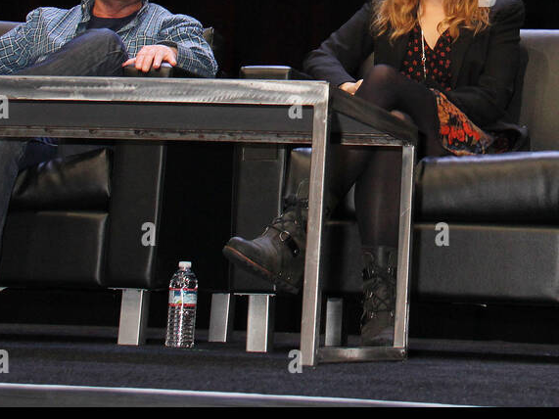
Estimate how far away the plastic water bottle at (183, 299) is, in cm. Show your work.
Opposite edges: (185, 260), (179, 348)
Real size ≈ 19.8 cm
Apparent size = √((185 - 179)² + (348 - 260)²) = 88 px
Focal length ≈ 1230 px
Depth = focal length × real size / apparent size = 1230 × 19.8 / 88 = 276.8 cm
